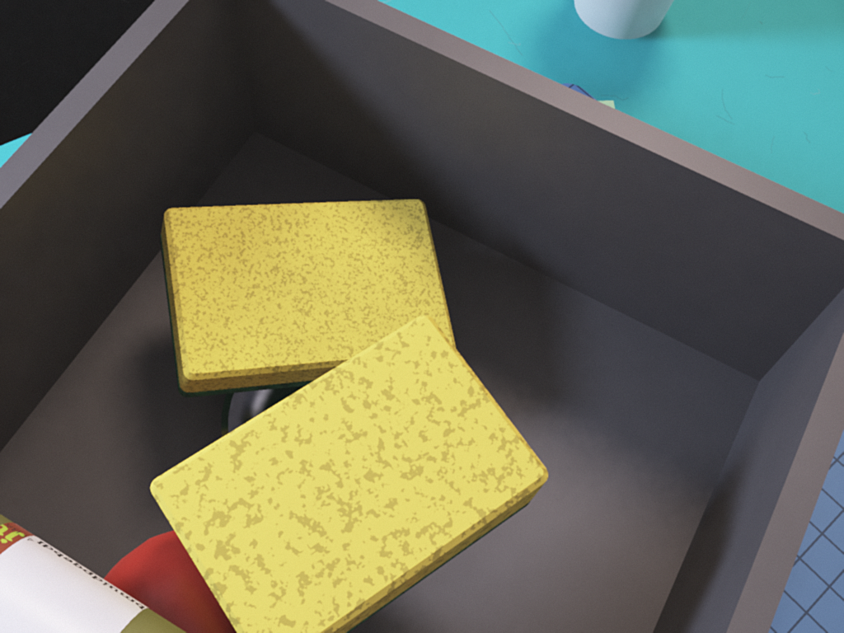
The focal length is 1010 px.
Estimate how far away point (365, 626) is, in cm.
40.9
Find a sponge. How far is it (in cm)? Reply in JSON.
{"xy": [292, 288], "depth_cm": 41.2}
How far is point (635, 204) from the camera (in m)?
0.411
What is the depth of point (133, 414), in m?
0.445
